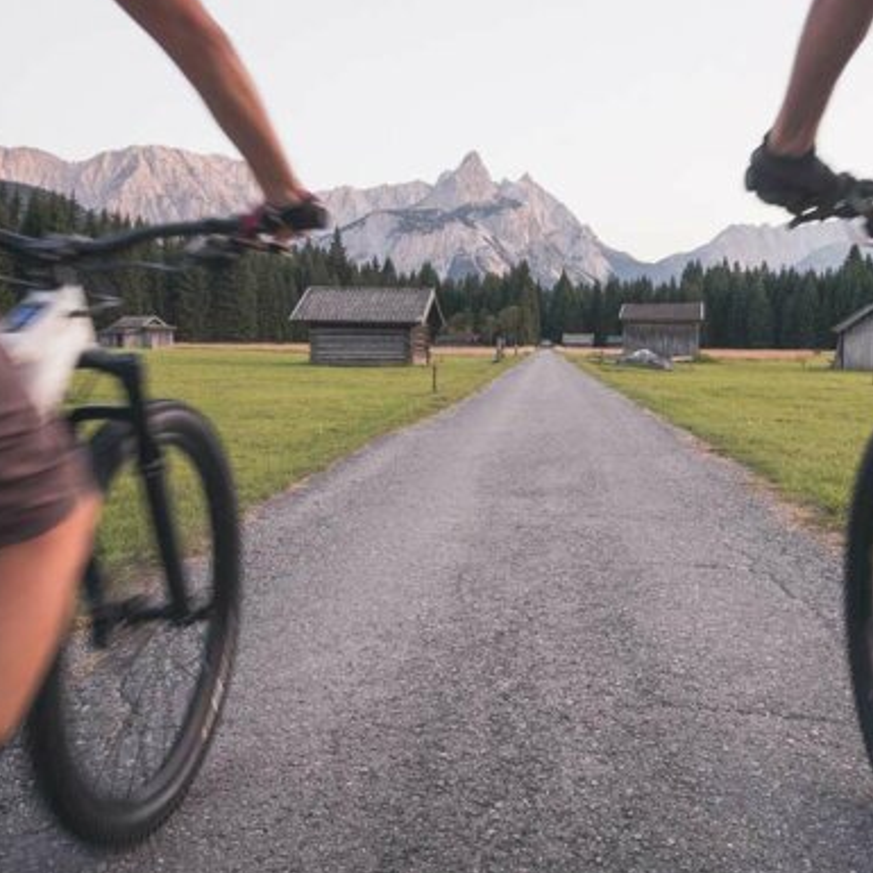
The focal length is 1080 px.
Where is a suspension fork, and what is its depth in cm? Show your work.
Pixel: (148, 475)
Endpoints: (119, 354), (173, 620)
Apparent span = √((173 − 119)² + (620 − 354)²) = 271 px
Physical span ≈ 48.9 cm
Depth = focal length × physical span / apparent span = 1080 × 48.9 / 271 = 194.9 cm
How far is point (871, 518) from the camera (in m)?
1.993
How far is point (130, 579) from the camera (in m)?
2.051
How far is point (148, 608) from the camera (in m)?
2.052
